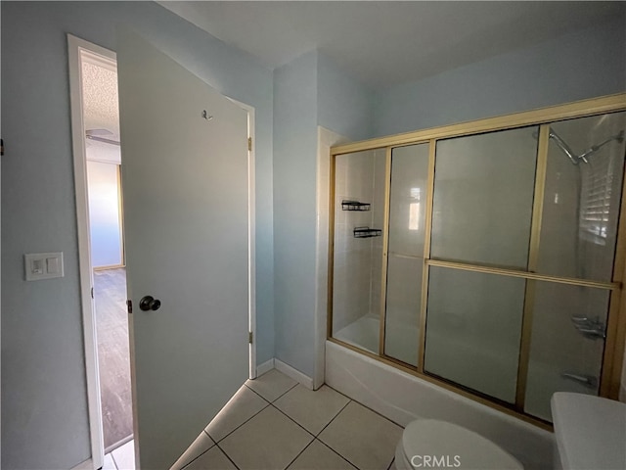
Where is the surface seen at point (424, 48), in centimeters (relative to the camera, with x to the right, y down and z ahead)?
(78, -131, 169)

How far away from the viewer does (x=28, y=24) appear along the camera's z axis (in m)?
0.98

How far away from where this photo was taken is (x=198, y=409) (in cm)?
143

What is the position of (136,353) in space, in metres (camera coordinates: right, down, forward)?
(-0.81, 0.54, 1.10)

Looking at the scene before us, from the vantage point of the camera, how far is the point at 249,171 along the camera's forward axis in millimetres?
1829

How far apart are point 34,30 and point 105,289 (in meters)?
4.30

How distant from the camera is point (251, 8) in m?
1.35

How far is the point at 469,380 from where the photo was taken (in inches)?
60.4

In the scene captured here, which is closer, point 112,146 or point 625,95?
point 625,95

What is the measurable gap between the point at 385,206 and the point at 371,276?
98cm

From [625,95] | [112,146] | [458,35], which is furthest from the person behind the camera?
[112,146]

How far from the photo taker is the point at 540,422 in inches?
47.6

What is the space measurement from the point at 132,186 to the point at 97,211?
18.3 feet

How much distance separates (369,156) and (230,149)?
1203 mm

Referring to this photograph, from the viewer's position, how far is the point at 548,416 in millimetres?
1232

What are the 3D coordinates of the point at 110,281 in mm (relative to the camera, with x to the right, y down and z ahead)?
(-3820, 875, 4527)

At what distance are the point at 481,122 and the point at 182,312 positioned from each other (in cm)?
192

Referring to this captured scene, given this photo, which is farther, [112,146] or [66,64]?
[112,146]

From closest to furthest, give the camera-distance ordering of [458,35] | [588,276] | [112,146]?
[588,276] → [458,35] → [112,146]

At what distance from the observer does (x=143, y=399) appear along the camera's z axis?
1.13 meters

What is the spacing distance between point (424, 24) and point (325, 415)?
257 cm

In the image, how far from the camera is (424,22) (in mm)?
1440

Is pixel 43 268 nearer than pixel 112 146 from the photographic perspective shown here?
Yes
